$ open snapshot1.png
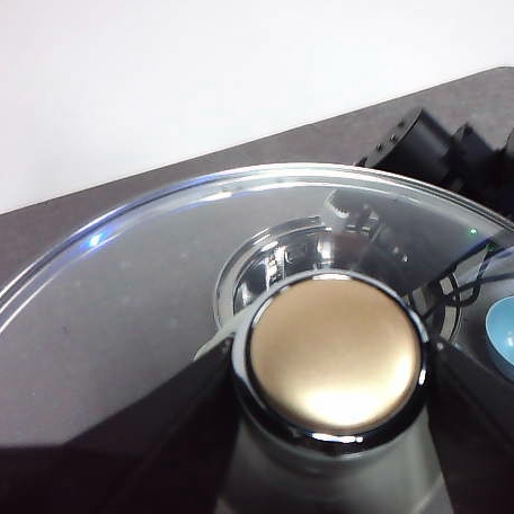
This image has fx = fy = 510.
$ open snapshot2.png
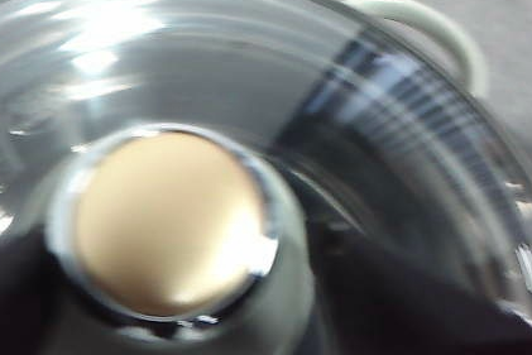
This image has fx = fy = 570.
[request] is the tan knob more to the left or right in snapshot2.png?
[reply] left
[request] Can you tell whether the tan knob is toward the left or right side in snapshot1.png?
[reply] right
